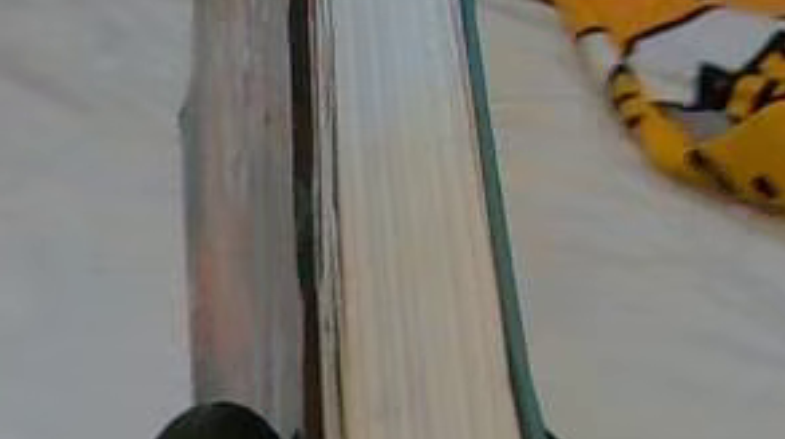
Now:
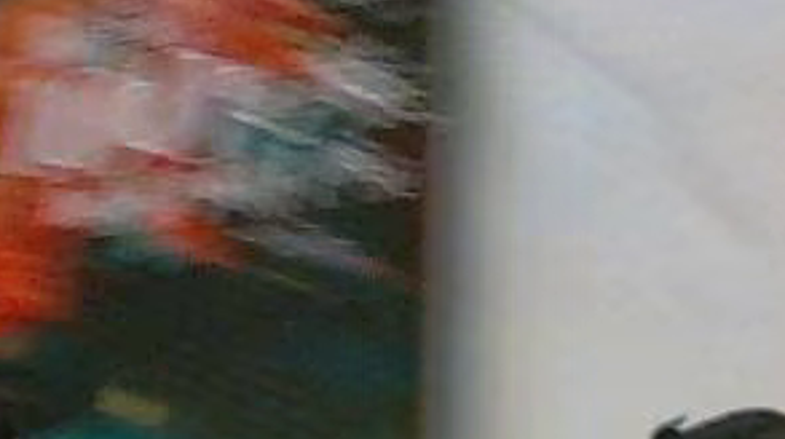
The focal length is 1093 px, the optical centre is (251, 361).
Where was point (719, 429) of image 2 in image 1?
on the gripper
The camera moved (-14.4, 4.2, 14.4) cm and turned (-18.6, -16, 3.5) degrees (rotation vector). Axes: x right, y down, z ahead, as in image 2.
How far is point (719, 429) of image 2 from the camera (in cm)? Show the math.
Match in image 1: it moves with the camera, so can't triangulate
Depth by eye ≈ 9.6 cm
